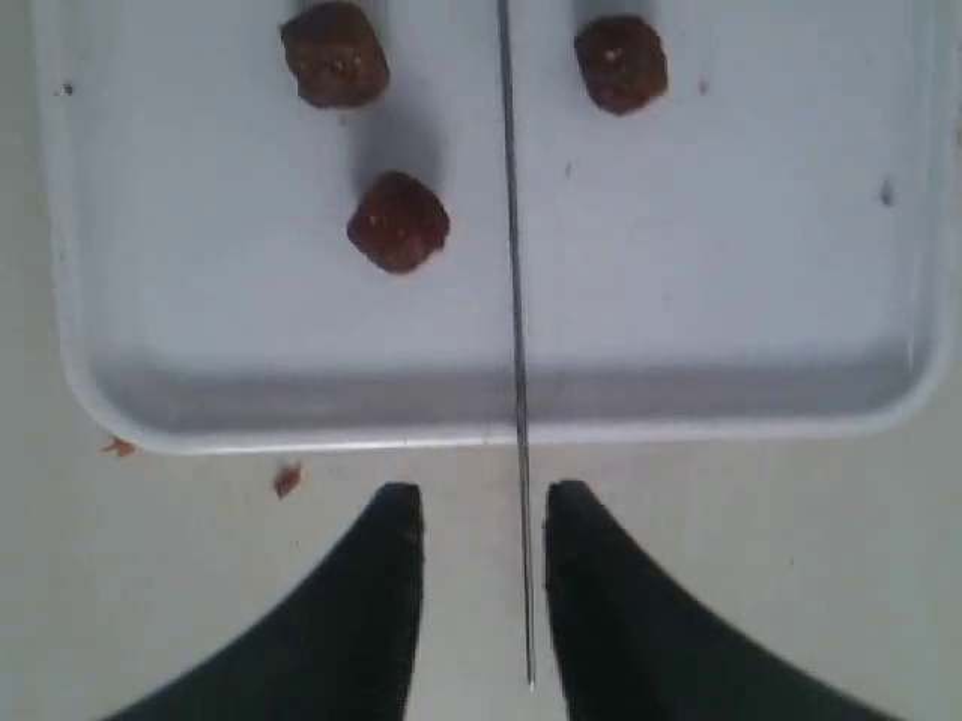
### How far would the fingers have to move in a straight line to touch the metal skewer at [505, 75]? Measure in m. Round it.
0.14 metres

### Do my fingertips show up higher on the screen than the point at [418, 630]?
Yes

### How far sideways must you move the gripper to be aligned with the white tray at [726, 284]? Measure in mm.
Right by 77 millimetres

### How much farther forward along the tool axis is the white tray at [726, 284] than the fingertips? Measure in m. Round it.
0.12 metres

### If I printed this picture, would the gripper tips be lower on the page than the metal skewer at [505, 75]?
Yes

